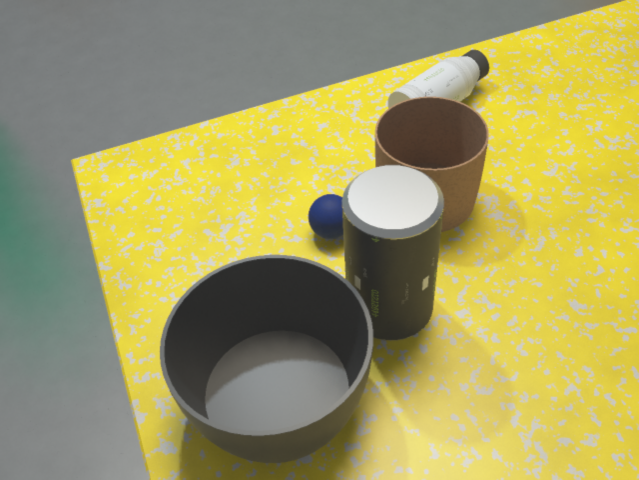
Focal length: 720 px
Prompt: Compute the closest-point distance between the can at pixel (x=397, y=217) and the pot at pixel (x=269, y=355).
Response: 0.9 centimeters

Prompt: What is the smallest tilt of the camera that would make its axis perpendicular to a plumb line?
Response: 48 degrees

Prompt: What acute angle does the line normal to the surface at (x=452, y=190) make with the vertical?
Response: 89 degrees

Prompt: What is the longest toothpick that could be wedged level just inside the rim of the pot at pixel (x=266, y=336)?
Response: 13.1 centimeters

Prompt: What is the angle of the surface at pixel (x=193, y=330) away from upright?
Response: 10 degrees

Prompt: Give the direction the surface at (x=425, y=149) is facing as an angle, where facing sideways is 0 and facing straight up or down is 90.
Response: 4 degrees

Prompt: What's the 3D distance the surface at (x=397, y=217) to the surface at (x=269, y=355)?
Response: 15.3 centimeters

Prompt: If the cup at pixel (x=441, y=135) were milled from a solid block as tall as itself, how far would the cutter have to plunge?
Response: 7.1 centimeters

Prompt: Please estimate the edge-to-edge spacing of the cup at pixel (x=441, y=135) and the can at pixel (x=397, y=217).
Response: 4.5 centimeters

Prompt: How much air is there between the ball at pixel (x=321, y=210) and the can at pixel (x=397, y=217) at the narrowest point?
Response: 4.0 centimeters

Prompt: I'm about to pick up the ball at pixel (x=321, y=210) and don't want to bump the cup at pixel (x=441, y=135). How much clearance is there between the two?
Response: 2.8 centimeters

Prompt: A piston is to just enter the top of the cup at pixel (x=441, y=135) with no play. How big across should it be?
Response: 8.7 centimeters

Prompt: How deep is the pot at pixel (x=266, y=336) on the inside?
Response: 6.9 centimeters

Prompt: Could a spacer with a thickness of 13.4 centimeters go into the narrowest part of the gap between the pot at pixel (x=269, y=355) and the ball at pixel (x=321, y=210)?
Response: no

